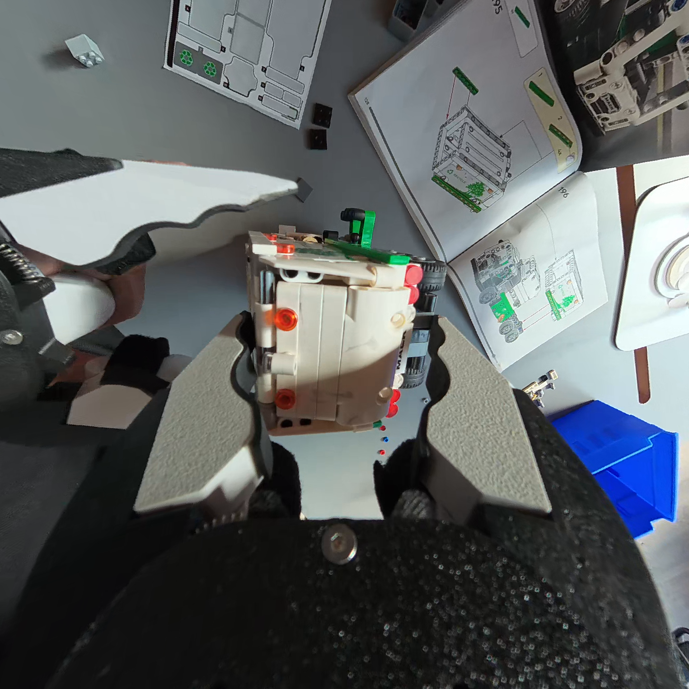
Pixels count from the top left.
Query: Please give distance of the surface at (667, 354) from the sticker sheet at (246, 56).
A. 27.0 inches B. 43.4 inches
Result: A. 27.0 inches
Query: Judge whether the open instruction booklet at (466, 149) lies more than 5 inches away from the camera.
A. No B. Yes
Result: B. Yes
Query: What distance separates the surface at (486, 375) from the camera?
A. 2.0 inches B. 1.0 inches C. 3.7 inches D. 6.9 inches
Result: C. 3.7 inches
